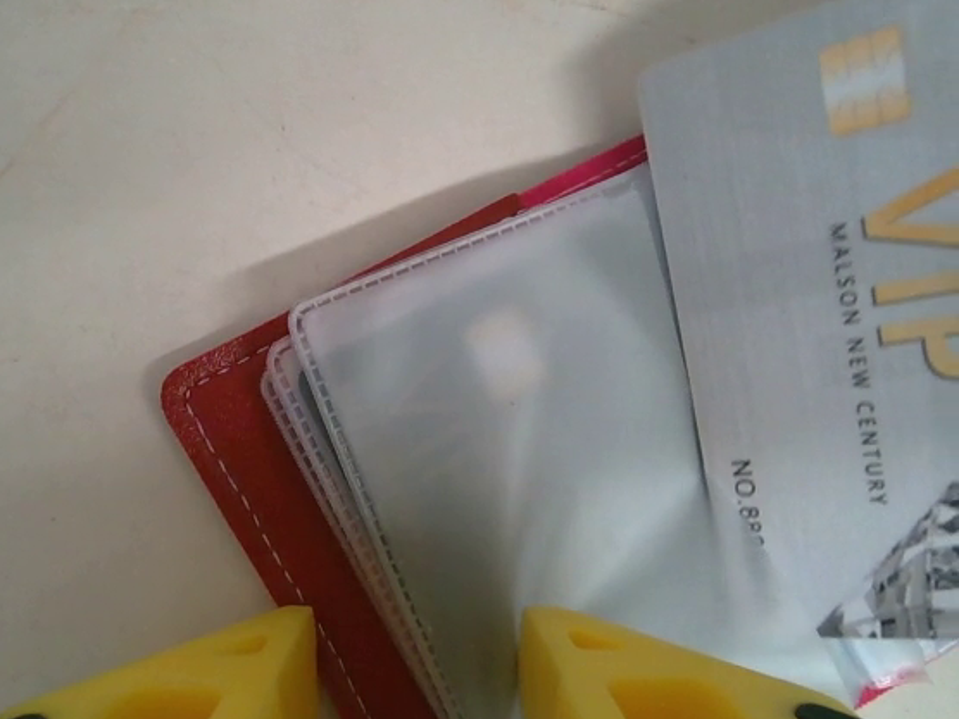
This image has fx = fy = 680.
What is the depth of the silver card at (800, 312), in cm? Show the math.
True size ≈ 8.6 cm
Edge pixels: (800, 16), (800, 643)
Size in the image = 643 − 16 = 627 px
Distance from the camera = focal length × true size / size in the image = 680 × 8.6 / 627 = 9.3 cm
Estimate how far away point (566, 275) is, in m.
0.093
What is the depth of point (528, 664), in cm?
8.6
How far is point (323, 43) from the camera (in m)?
0.098
